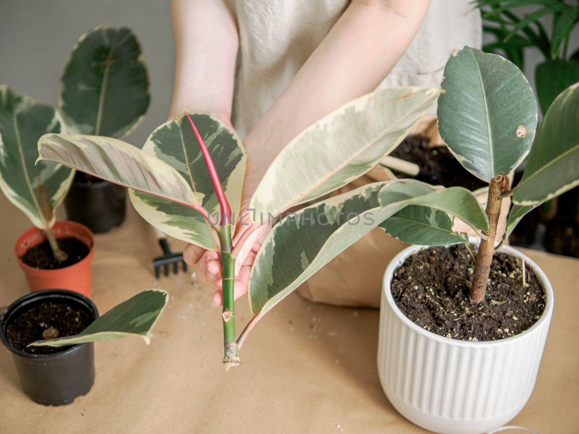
How far are the variegated ficus leaf seen at (339, 234) and the rubber plant seen at (295, 177) from each other? In m, please. 0.061
What's the camera's distance to the variegated ficus leaf seen at (339, 234)? In m, please. 0.692
From where this photo was taken, how far away is the small black plastic pot seen at (95, 203)? In m, please. 1.132
How much distance separates the camera from the plant in black pot seen at (102, 112)? In m, please. 1.069
